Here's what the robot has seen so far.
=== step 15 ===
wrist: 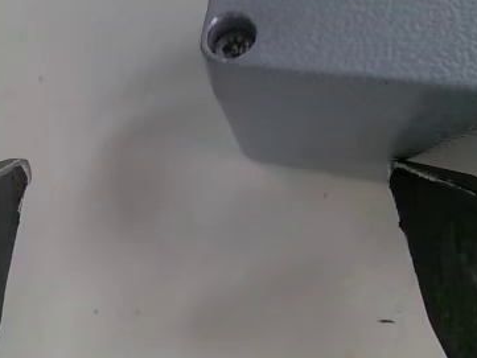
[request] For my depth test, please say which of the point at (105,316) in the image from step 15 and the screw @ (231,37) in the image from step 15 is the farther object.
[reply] The point at (105,316) in the image from step 15 sits farther back.
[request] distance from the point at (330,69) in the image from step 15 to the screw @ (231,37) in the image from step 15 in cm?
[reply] I'd say 1.8 cm.
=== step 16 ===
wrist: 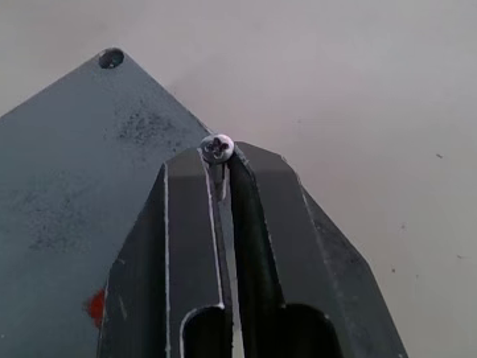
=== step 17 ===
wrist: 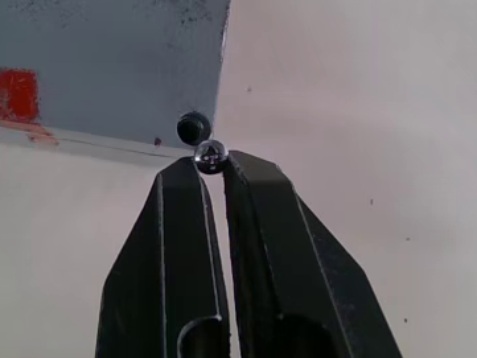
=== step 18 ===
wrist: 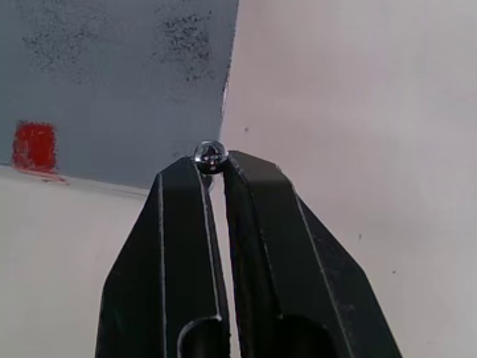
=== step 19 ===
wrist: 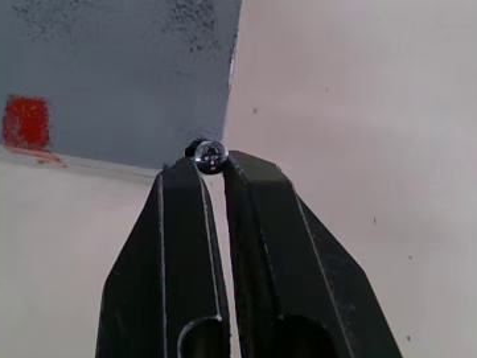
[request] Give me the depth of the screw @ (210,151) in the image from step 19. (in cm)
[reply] It's about 11.0 cm away.
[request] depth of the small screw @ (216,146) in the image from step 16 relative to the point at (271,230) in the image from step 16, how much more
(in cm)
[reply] Roughly 3.2 cm farther from the camera.
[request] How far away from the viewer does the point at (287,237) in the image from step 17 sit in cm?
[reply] Roughly 7.2 cm from the viewpoint.
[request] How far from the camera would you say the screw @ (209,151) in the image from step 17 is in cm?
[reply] 10.8 cm or so.
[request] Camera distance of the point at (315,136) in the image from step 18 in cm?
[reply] The point at (315,136) in the image from step 18 sits about 19.2 cm away.
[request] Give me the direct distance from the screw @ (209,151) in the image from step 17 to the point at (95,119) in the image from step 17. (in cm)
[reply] Roughly 2.6 cm in a straight line.
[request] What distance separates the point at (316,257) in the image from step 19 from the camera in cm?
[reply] That's 7.0 cm.
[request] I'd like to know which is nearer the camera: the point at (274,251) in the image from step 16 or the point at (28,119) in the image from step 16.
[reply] That would be the point at (274,251) in the image from step 16.
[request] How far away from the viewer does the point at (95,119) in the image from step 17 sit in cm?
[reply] Approximately 11.0 cm.
